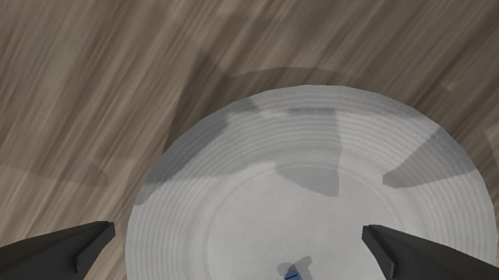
From the wrist cam's viewpoint, getting the tool on pixel (301, 72) means going up.
The axial distance from the jaws to the plate at pixel (304, 190) is 20 millimetres.
For the fingertips to be even with pixel (461, 219), the arm must advance 12 millimetres.
The end-effector-frame vertical offset from the gripper line to the plate at pixel (304, 190) comes out to 10 millimetres up.
